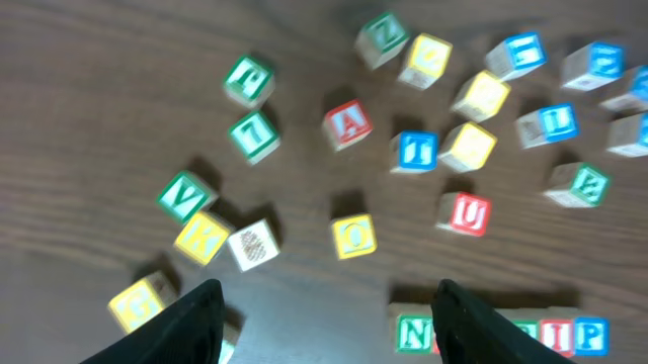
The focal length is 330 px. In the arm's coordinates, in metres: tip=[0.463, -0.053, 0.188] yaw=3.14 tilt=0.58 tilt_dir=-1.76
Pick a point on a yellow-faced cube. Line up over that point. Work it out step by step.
Yellow-faced cube: at (206, 233)
Where the gripper would land: (298, 245)
Offset right in the image: about -0.072 m
Offset up in the image: about 0.012 m
Image right, in the arm's axes = (cos(yaw), sin(yaw)) = (cos(3.14), sin(3.14)) = (-1.000, 0.002)
Image up, in the arm's axes = (-sin(yaw), cos(yaw)) = (-0.002, -1.000)
Move = offset right * image right + offset up * image up = -0.072 * (-1.000, 0.002) + 0.012 * (-0.002, -1.000) = (0.072, -0.012) m
New position = tip + move = (0.463, -0.053) + (0.072, -0.012) = (0.535, -0.065) m
Length of the move = sqrt(0.072^2 + (-0.012)^2) = 0.073 m
Lined up before moving (within 0.02 m)? 0.073 >= 0.02, so no
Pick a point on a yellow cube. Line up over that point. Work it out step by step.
Yellow cube: at (354, 237)
Where the gripper would land: (298, 245)
Offset right in the image: about 0.043 m
Offset up in the image: about 0.009 m
Image right, in the arm's axes = (cos(yaw), sin(yaw)) = (cos(3.14), sin(3.14)) = (-1.000, 0.002)
Image up, in the arm's axes = (-sin(yaw), cos(yaw)) = (-0.002, -1.000)
Move = offset right * image right + offset up * image up = 0.043 * (-1.000, 0.002) + 0.009 * (-0.002, -1.000) = (-0.043, -0.009) m
New position = tip + move = (0.463, -0.053) + (-0.043, -0.009) = (0.420, -0.062) m
Length of the move = sqrt((-0.043)^2 + (-0.009)^2) = 0.044 m
Lined up before moving (within 0.02 m)? 0.044 >= 0.02, so no
